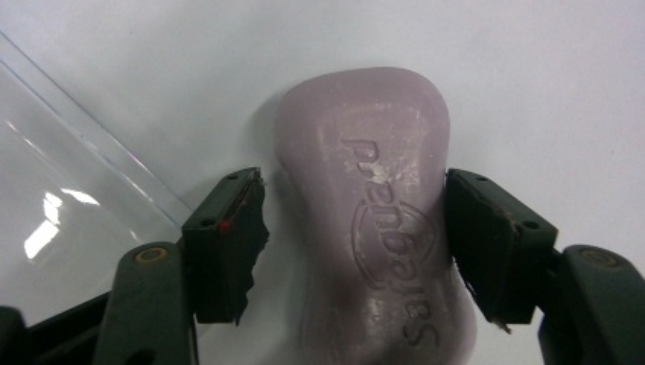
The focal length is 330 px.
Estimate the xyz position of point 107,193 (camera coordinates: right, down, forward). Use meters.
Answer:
(-0.070, 0.004, 0.107)

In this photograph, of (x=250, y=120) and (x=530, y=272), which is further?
(x=250, y=120)

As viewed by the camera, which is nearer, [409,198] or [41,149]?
[409,198]

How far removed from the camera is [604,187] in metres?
0.123

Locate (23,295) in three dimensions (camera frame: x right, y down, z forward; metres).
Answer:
(-0.095, 0.036, 0.104)

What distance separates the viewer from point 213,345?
0.362 ft

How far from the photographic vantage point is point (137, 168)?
0.108 m

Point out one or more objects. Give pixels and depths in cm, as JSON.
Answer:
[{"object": "soap", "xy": [376, 221], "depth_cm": 7.5}]

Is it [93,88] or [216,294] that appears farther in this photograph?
[93,88]

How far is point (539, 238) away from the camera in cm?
6.4

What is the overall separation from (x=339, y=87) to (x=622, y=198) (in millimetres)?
121

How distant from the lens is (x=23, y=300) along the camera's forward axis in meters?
0.104

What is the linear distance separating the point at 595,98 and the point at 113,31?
0.172 meters

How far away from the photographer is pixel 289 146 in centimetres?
7.8

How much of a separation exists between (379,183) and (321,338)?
40 millimetres

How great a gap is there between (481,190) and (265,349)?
86 millimetres

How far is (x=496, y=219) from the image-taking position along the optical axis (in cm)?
7.0

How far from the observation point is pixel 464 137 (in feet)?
0.386
